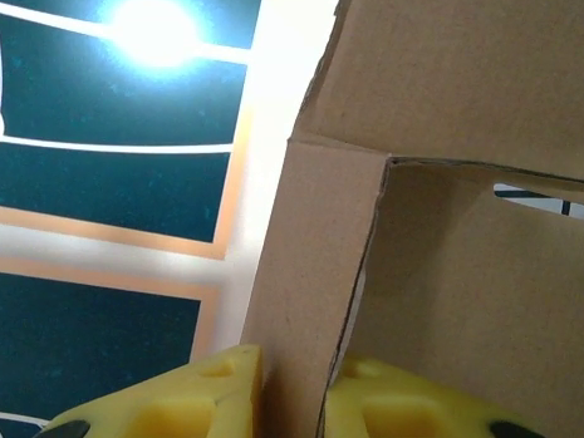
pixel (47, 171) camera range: 33.2 centimetres.
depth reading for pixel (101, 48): 33.9 centimetres.
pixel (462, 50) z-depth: 16.7 centimetres.
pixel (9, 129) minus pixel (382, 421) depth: 25.0 centimetres.
